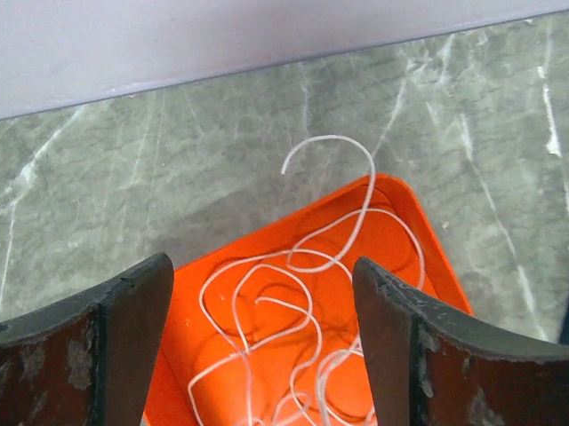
Q: distance between point (x=218, y=296) and point (x=346, y=327)? [mm]
=> 89
What depth does the camera see point (x=542, y=240) at? [mm]
=> 260
From where the camera sits, does point (x=18, y=347) lie nearer than point (x=345, y=396)? (yes/no)
=> Yes
Let me know whether point (x=346, y=327) is farther from the camera than 500 millimeters. (yes/no)
=> No
How far does the camera sit from point (x=352, y=25)? [mm]
=> 245
